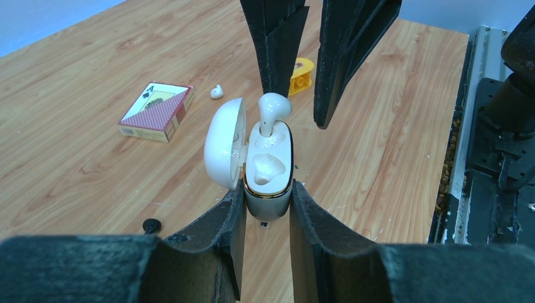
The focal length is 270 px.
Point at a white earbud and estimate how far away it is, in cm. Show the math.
Pixel: (272, 109)
Edge pixels: (259, 115), (289, 115)
Size in pixels = 289 − 259 = 30 px
Real size ≈ 1.5 cm
Distance = focal length × real size / size in pixels = 270 × 1.5 / 30 = 13.5 cm
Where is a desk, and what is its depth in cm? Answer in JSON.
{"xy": [76, 126], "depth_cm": 36.5}
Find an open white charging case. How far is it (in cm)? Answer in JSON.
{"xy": [267, 180], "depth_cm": 12.0}
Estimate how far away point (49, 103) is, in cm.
39.4
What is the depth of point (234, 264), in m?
0.084
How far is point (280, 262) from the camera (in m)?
0.254
